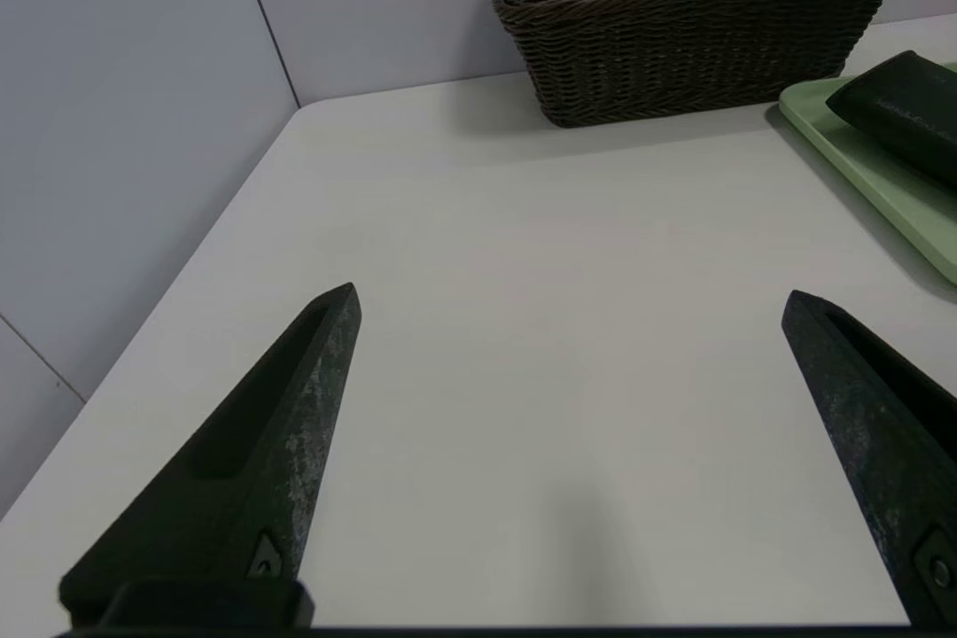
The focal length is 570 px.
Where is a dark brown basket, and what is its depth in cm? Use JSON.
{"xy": [685, 58], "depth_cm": 41.7}
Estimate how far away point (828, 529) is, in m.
0.189
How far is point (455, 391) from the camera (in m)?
0.260
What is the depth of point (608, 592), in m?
0.183
